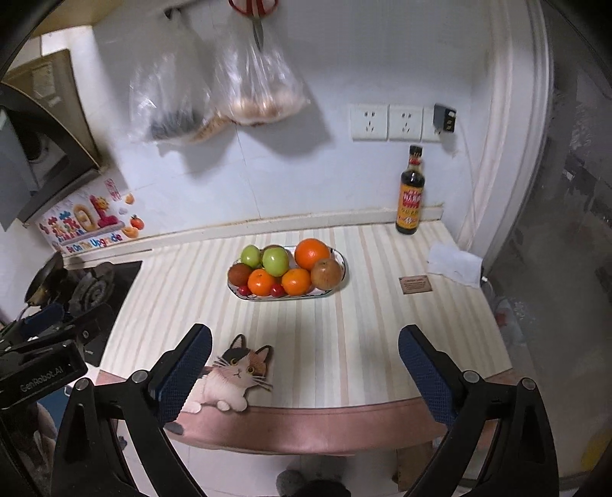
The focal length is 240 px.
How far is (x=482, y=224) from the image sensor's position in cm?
48.5

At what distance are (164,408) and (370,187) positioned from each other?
0.622 meters

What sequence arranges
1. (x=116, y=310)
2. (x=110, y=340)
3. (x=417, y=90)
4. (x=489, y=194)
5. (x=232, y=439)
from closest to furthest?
(x=232, y=439), (x=417, y=90), (x=489, y=194), (x=110, y=340), (x=116, y=310)

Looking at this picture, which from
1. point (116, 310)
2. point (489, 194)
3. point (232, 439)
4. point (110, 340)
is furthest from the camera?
point (116, 310)

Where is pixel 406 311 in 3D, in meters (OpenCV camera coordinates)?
(0.210, 0.106, 0.451)

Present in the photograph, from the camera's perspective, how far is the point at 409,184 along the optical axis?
0.506 metres

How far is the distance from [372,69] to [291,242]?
48.5 cm

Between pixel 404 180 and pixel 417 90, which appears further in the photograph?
pixel 404 180

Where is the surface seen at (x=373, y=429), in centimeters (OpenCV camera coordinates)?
(11.2, 27.7, 30.0)

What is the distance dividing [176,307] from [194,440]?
0.327m

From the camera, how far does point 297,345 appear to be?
0.432 metres

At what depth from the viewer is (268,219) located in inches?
25.88

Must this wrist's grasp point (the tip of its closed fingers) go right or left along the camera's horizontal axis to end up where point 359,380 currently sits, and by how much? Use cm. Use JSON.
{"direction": "right", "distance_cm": 9.4}

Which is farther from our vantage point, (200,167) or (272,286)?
(200,167)

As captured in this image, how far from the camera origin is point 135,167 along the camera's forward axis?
504 mm

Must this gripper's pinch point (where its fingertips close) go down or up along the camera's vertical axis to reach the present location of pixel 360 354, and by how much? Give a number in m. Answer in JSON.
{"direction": "down", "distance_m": 0.138}

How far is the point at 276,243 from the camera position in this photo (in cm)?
64.5

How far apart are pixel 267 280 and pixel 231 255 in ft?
0.639

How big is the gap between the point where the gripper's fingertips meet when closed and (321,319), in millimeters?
347

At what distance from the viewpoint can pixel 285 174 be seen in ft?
1.843

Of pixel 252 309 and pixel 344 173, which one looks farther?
pixel 344 173

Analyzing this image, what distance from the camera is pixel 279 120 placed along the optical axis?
458 mm

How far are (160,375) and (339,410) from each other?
0.355 m

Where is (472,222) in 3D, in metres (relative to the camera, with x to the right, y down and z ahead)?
(0.448, -0.099, 0.510)

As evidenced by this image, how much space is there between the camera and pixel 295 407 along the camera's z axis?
34.6 centimetres

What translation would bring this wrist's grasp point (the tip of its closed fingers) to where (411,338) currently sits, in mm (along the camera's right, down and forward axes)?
(48, 0, -31)

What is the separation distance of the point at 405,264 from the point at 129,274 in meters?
0.839
